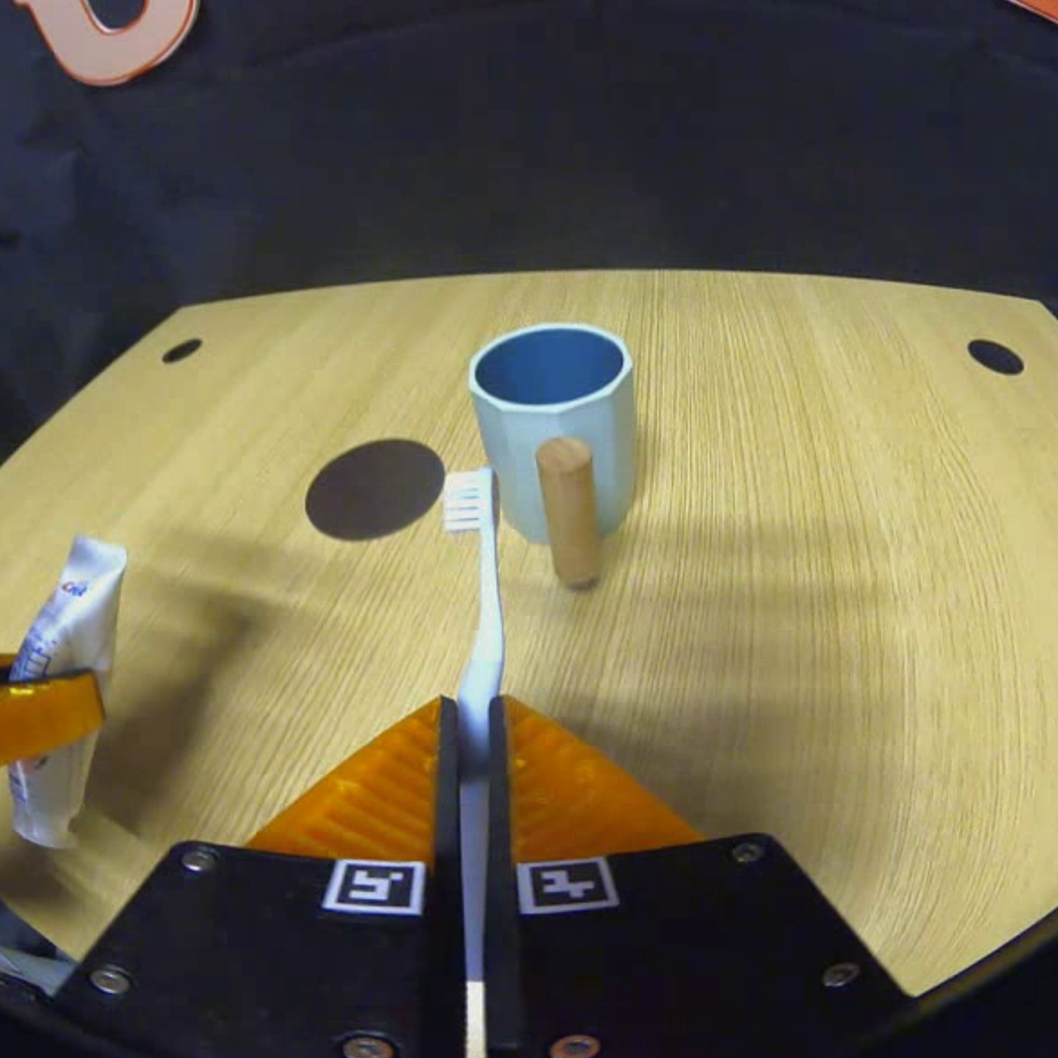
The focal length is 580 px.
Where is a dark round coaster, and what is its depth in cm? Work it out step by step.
Location: (374, 490)
Edge pixels: (308, 511), (443, 466)
Apparent size = √((443 - 308)² + (511 - 466)²) = 142 px
Real size ≈ 9.6 cm
Depth = focal length × real size / apparent size = 580 × 9.6 / 142 = 39.2 cm
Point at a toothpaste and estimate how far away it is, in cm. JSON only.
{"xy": [85, 647], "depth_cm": 18.9}
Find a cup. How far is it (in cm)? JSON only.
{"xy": [551, 372], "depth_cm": 30.1}
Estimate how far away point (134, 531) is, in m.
0.396
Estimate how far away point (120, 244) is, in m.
0.678
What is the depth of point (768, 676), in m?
0.215
